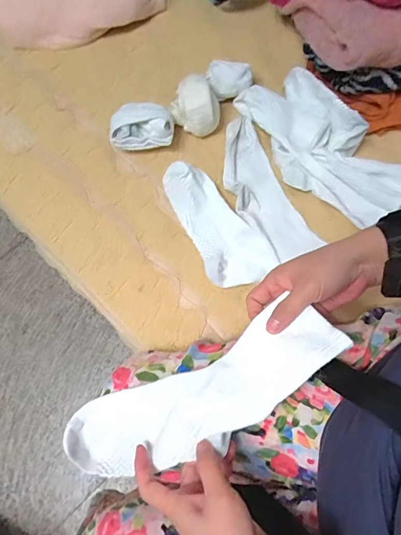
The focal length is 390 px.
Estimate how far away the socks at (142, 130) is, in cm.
58.3
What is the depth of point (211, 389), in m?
0.36
